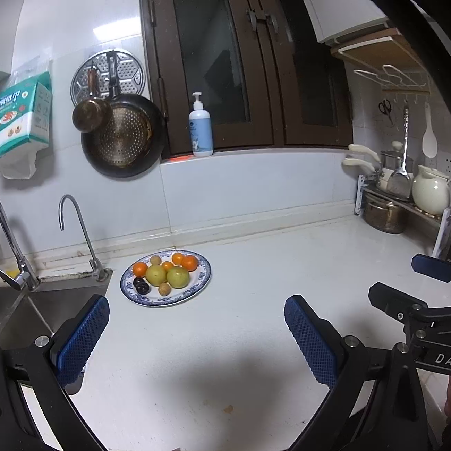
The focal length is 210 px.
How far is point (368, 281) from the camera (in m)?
0.37
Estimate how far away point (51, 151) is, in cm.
47.0
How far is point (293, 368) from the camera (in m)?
0.25
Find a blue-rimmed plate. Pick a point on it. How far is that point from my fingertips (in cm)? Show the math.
Where the fingertips would meet: pixel (196, 291), depth ≈ 13.1 cm
Blue-rimmed plate: pixel (200, 276), depth ≈ 47.7 cm
Forward = object depth − fingertip depth = 47.7 − 13.1 = 34.6 cm
Right of the fingertips ≈ 0.7 cm
Down from the fingertips ≈ 5.7 cm
Total distance = √(forward² + right² + down²) = √(34.6² + 0.7² + 5.7²) = 35.1 cm
